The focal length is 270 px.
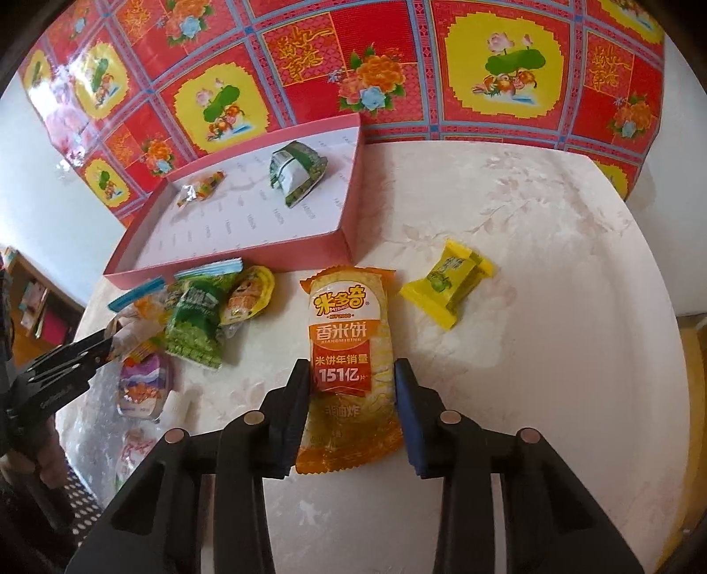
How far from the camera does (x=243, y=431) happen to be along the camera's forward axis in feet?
0.226

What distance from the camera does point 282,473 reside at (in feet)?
0.209

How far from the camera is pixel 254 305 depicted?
5.90 inches

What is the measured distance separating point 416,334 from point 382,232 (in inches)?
2.98

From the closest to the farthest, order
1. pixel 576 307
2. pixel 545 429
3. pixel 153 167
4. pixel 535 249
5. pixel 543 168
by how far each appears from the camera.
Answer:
pixel 545 429
pixel 576 307
pixel 535 249
pixel 543 168
pixel 153 167

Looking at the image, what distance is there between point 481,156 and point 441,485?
24.4 cm

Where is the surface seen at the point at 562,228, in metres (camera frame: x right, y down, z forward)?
(0.143, -0.047, 0.142)

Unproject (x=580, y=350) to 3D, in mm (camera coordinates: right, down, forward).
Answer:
(119, 29, 104)

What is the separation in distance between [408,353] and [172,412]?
144 millimetres

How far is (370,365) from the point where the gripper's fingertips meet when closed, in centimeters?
2.0

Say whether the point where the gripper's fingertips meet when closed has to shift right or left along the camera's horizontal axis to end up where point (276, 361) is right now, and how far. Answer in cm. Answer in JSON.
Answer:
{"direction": "left", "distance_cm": 4.4}

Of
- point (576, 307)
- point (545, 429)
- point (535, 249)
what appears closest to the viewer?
point (545, 429)

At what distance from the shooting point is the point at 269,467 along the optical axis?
0.206ft

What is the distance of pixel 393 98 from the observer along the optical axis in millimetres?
204

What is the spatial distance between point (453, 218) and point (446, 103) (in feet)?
0.439

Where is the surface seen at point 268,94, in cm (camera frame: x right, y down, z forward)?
(-8.5, -20.2, 20.7)

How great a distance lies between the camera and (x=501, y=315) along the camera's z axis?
128 millimetres

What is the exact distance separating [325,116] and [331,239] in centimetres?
17.4

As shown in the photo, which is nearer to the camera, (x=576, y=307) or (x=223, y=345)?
(x=576, y=307)

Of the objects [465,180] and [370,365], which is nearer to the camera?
[370,365]

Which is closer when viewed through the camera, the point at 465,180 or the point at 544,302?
the point at 544,302

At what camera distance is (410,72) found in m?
0.177

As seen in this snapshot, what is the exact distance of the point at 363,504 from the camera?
9.8 centimetres

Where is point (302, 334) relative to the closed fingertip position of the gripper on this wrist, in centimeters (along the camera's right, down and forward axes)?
(-3.0, -1.5, 2.1)

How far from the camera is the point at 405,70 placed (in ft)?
0.579

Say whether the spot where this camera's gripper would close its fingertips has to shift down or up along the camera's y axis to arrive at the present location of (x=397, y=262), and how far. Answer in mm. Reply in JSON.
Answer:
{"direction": "up", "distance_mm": 57}
